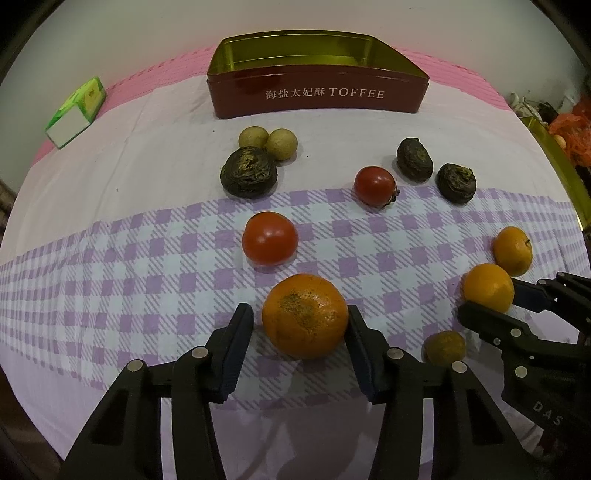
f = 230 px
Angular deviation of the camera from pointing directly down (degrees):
24
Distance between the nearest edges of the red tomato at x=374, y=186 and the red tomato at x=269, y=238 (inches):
2
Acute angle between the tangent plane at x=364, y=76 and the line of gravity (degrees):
1
